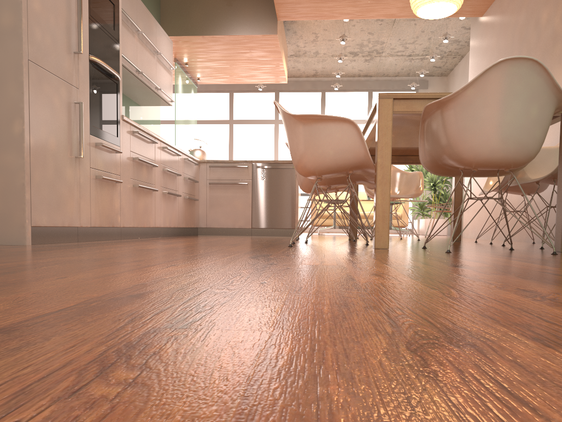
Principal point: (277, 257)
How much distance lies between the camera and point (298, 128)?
2707 millimetres

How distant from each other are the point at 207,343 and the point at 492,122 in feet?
7.13

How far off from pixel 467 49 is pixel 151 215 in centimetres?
739

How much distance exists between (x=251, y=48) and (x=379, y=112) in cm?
490

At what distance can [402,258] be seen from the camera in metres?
1.76

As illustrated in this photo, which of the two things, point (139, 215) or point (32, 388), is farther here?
point (139, 215)

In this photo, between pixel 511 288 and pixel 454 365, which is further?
pixel 511 288

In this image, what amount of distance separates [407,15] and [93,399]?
6.82 metres

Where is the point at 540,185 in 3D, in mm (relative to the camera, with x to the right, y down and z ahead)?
(2078, -572, 3821)

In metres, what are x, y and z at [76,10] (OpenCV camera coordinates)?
(-1.16, -1.43, 2.80)

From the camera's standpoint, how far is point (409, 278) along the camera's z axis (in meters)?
1.04

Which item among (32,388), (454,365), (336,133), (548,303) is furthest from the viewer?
(336,133)

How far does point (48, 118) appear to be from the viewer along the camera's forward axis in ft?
8.32

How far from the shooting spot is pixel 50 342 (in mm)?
434

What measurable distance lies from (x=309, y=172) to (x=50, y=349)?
2.49 meters

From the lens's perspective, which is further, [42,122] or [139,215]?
[139,215]

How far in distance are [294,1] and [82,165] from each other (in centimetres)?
403

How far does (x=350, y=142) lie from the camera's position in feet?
8.66

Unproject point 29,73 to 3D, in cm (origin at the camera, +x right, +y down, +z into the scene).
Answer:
(-121, -90, 236)

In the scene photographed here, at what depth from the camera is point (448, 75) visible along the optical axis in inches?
406

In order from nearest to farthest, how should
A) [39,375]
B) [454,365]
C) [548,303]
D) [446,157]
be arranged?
[39,375]
[454,365]
[548,303]
[446,157]

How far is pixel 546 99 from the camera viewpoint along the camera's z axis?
2198mm

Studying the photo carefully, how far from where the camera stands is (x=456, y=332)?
499 millimetres
